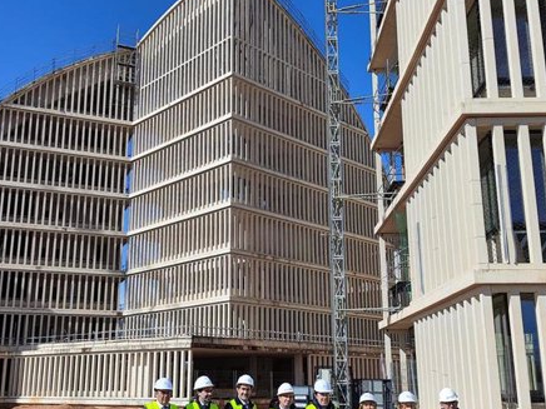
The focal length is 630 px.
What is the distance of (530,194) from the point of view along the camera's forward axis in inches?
551

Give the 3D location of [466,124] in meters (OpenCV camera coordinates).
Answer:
(4.41, -1.82, 14.57)

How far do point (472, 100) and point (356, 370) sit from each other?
33.1m

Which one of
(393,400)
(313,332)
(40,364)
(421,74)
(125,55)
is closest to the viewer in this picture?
(421,74)

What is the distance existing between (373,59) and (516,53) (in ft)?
41.2

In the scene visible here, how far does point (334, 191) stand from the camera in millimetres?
39167

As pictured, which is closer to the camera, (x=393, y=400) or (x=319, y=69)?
(x=393, y=400)

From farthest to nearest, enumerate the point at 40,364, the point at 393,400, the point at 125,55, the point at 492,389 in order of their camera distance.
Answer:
1. the point at 125,55
2. the point at 40,364
3. the point at 393,400
4. the point at 492,389

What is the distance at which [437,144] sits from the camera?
1626cm

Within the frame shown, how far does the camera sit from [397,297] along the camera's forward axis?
23.3m

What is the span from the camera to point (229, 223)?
42.9 meters

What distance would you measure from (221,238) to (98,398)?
44.4 ft

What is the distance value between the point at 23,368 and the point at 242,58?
26406 millimetres

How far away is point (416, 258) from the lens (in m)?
19.6

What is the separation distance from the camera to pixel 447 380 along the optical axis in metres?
15.9

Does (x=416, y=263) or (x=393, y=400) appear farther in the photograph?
(x=393, y=400)

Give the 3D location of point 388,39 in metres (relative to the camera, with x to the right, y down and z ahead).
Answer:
(4.57, -6.53, 25.32)

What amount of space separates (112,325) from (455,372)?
125ft

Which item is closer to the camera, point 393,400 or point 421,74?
point 421,74

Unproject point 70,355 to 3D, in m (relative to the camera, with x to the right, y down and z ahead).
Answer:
(-12.39, 9.27, 37.72)

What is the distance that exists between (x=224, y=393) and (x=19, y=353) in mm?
13445

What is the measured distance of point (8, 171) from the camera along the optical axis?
159 feet

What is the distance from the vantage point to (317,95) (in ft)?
174
